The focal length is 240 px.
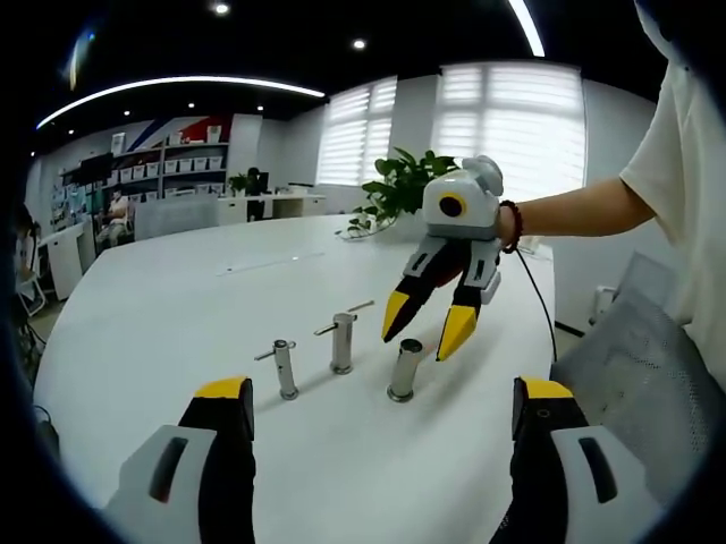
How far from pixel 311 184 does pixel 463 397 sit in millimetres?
4578

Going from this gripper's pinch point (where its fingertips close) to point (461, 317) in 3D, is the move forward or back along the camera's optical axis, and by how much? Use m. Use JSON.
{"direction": "forward", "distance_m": 0.069}

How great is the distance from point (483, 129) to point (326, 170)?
2.756 metres

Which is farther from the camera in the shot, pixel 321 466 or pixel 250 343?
pixel 250 343

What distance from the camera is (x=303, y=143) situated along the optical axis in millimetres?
4169

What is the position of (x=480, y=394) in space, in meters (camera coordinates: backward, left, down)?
(-0.220, -0.109, 0.128)

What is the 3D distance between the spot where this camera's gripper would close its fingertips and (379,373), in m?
0.139

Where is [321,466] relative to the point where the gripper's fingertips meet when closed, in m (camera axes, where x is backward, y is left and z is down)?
(-0.019, 0.047, 0.084)

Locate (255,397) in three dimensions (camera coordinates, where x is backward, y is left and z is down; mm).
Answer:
(-185, 117, 115)

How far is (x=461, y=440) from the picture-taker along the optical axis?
16.7cm

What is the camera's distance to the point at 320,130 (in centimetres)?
379.5

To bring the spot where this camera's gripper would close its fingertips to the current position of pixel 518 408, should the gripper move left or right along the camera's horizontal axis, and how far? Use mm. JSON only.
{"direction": "right", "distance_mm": 58}

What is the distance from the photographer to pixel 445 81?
2.116 metres

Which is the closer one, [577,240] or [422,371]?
[422,371]

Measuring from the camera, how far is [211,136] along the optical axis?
3.326 m

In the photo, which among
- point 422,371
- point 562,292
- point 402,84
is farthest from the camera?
point 402,84

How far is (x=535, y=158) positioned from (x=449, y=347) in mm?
2447

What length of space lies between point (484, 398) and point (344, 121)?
424.0 centimetres

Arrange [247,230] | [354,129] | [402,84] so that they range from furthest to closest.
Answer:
[354,129] > [402,84] > [247,230]

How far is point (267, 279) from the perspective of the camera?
43.9 cm

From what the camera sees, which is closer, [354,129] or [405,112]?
[405,112]

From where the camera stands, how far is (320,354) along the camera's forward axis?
0.264m

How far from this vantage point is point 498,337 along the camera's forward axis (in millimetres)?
333

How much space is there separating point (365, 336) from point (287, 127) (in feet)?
19.310

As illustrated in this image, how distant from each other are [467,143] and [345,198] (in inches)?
81.05

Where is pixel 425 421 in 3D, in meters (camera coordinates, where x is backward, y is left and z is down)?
(-0.188, -0.043, 0.132)

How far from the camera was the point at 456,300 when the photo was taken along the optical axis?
19.8 centimetres
